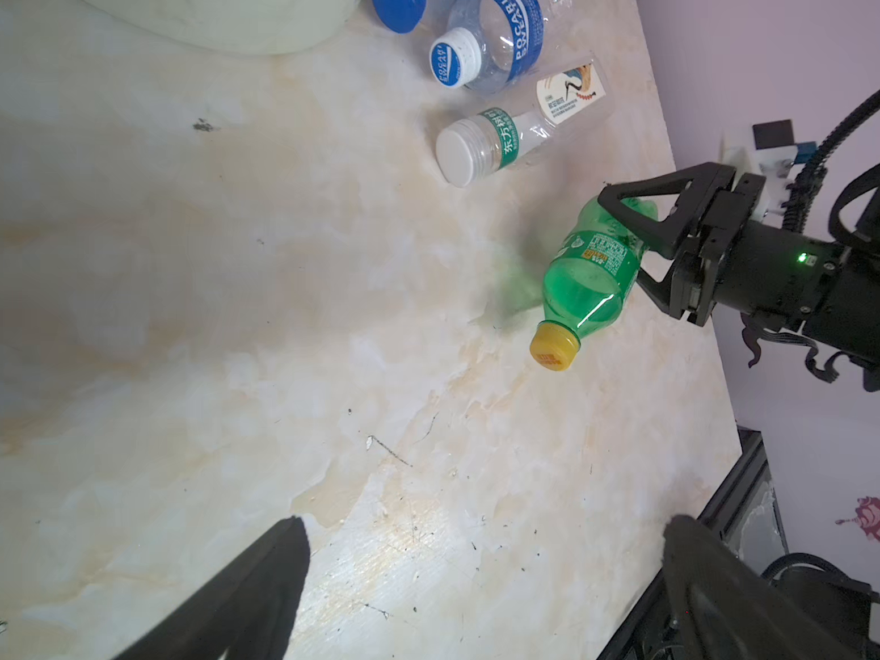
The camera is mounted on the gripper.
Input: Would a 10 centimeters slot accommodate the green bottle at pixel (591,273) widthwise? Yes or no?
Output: yes
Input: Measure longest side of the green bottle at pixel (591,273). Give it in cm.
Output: 11.4 centimeters
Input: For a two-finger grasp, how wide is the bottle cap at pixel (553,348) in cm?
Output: 3.1 centimeters
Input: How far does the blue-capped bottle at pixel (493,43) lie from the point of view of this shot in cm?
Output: 26.8 centimeters
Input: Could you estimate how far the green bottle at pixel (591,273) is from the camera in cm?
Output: 27.0 centimeters
